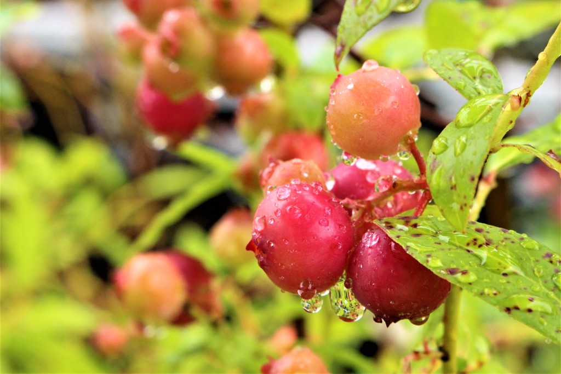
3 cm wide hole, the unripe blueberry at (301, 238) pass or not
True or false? true
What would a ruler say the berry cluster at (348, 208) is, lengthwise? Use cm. Somewhere around 3.0 cm.
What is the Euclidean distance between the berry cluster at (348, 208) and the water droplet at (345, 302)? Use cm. roughly 1.2 cm
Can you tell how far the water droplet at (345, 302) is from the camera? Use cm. 10.3 cm, roughly.
